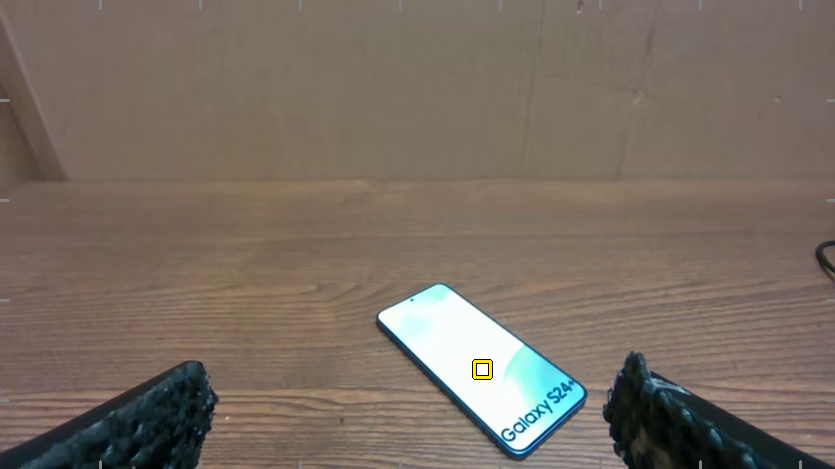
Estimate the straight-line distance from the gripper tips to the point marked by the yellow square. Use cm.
roughly 22.0 centimeters

